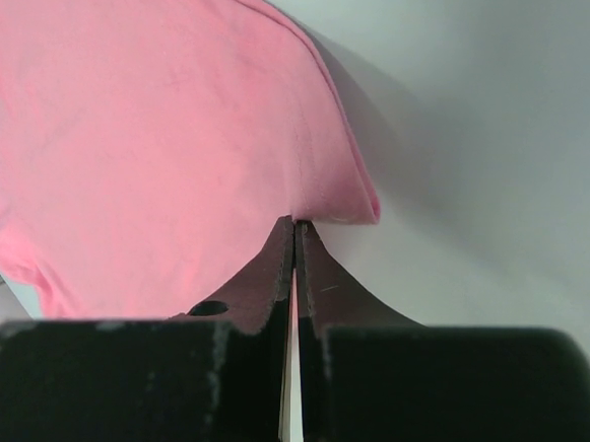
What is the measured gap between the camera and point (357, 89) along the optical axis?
19.7 centimetres

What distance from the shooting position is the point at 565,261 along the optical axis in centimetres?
16.6

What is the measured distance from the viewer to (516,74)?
0.15 m

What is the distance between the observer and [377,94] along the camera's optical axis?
19.1 centimetres

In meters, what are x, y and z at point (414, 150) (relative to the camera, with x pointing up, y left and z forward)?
(0.036, -0.058, 0.190)

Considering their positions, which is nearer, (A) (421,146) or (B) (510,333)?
(B) (510,333)

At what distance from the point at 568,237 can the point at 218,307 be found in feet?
0.51

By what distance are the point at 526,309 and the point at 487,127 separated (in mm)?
88

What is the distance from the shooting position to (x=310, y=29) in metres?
0.20

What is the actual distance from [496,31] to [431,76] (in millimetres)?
30

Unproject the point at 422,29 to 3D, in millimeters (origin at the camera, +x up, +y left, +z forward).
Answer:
(84, -56, 169)

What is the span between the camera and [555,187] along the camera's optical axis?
0.16 meters

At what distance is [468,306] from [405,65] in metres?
0.12

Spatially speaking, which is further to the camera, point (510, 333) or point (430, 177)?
point (430, 177)

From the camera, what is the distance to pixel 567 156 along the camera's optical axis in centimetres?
15.3

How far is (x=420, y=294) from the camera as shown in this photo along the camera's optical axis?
216mm

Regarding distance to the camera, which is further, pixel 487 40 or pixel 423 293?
pixel 423 293
